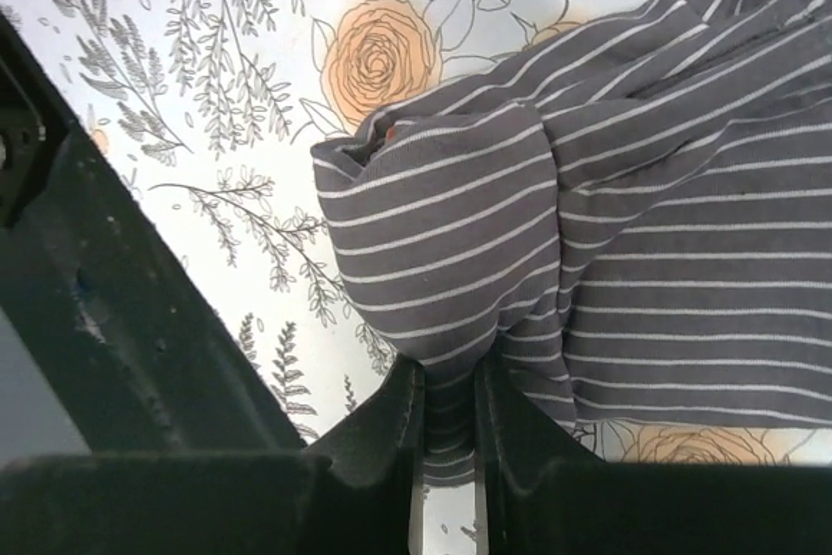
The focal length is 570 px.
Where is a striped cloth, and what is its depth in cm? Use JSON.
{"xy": [664, 205], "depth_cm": 12.6}
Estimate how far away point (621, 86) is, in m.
0.123
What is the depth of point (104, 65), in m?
0.221
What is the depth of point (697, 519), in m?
0.032
